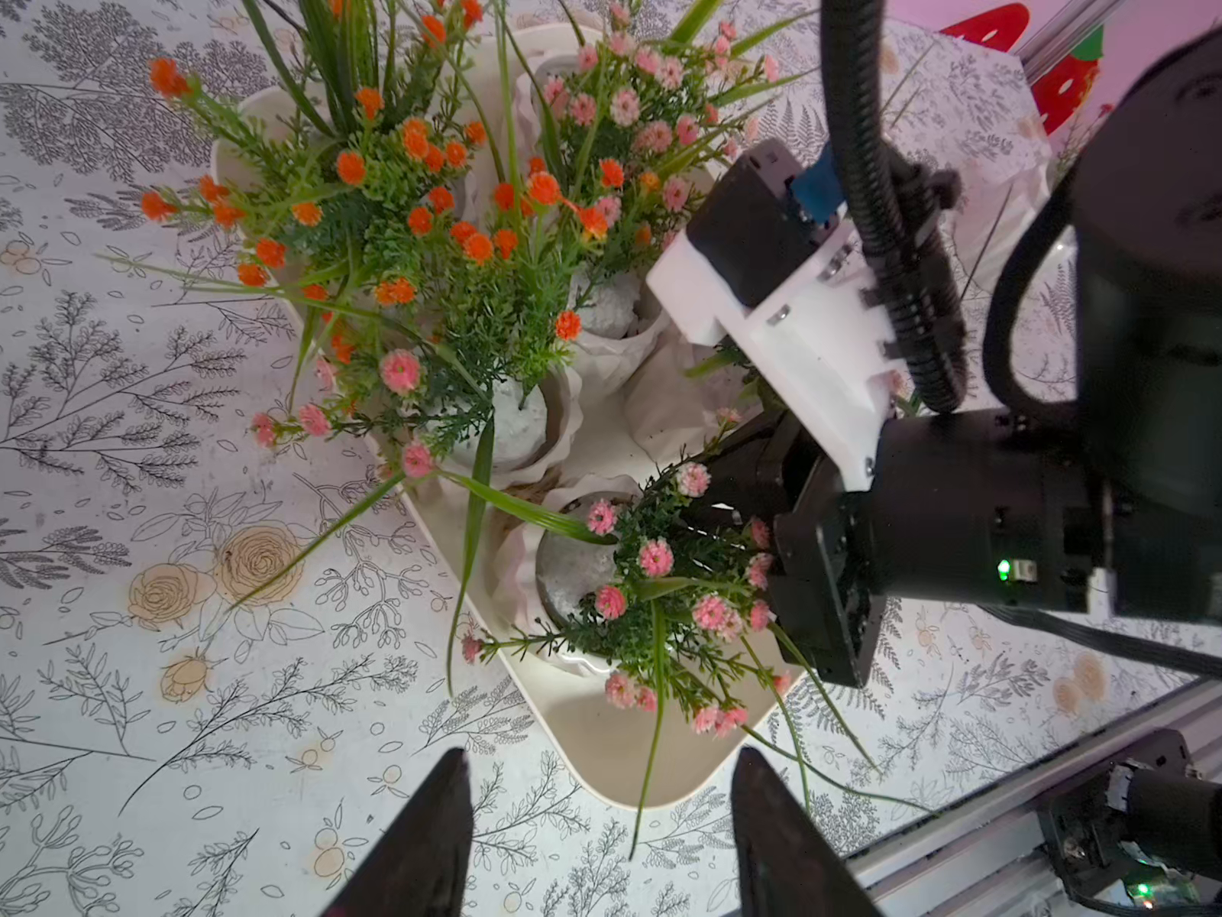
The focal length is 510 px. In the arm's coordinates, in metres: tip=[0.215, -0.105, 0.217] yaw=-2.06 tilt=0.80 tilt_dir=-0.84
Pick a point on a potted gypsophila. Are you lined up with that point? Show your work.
Potted gypsophila: at (628, 116)
Going straight down, the gripper lands at: (482, 676)
Gap right in the image: about 0.019 m
Gap up in the image: about 0.184 m
Image right, in the arm's axes = (cos(yaw), sin(yaw)) = (cos(-2.06), sin(-2.06)) = (-0.470, -0.883)
Image up, in the arm's axes = (-sin(yaw), cos(yaw)) = (0.883, -0.470)
Move = gap right * image right + gap up * image up = 0.019 * (-0.470, -0.883) + 0.184 * (0.883, -0.470) = (0.154, -0.103) m
Goal = tip + move = (0.215, -0.105) + (0.154, -0.103) = (0.369, -0.208) m
Distance to move = sqrt(0.154^2 + (-0.103)^2) = 0.185 m
Lined up (within 0.02 m)? 0.185 >= 0.02, so no
